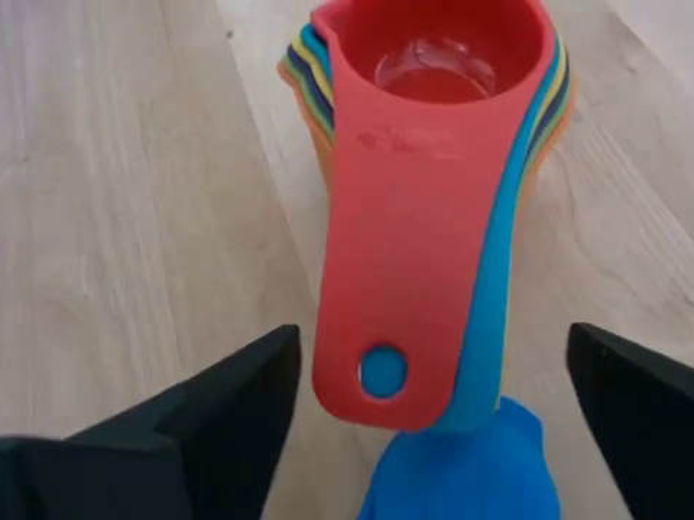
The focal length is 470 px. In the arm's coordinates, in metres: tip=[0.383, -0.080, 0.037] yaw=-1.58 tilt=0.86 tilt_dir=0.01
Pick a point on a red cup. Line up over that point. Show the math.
Red cup: at (435, 59)
Where the gripper would land: (432, 342)
Gap right in the picture: about 0.005 m
Gap up in the picture: about 0.091 m
Picture right, in the arm's axes = (cos(yaw), sin(yaw)) = (cos(-1.58), sin(-1.58)) = (-0.009, -1.000)
Picture up, in the arm's axes = (-sin(yaw), cos(yaw)) = (1.000, -0.009)
Move = gap right * picture right + gap up * picture up = 0.005 * (-0.009, -1.000) + 0.091 * (1.000, -0.009) = (0.091, -0.006) m
Goal = tip + move = (0.383, -0.080) + (0.091, -0.006) = (0.474, -0.086) m
Length of the move = sqrt(0.091^2 + (-0.006)^2) = 0.091 m
Lined up before the move (within 0.02 m)? 0.091 >= 0.02, so no
